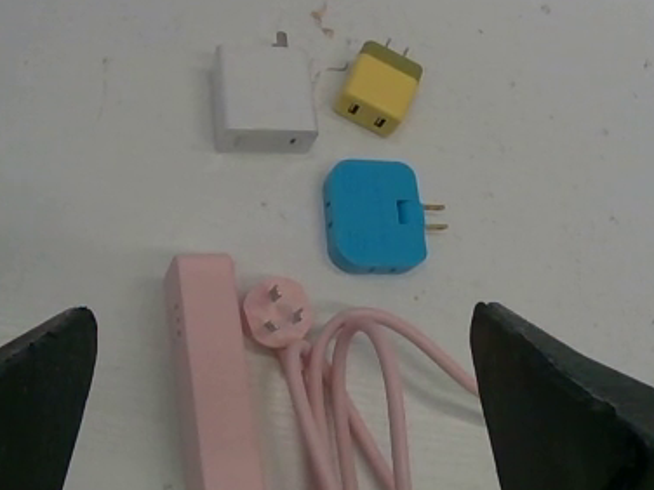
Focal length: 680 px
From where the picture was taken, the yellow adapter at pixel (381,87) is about 0.402 metres away.
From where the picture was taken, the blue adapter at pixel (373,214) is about 0.381 metres away.
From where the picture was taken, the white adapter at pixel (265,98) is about 0.375 metres away.
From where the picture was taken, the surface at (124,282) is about 0.345 metres away.
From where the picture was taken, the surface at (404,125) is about 0.427 metres away.
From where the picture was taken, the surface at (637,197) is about 0.463 metres away.
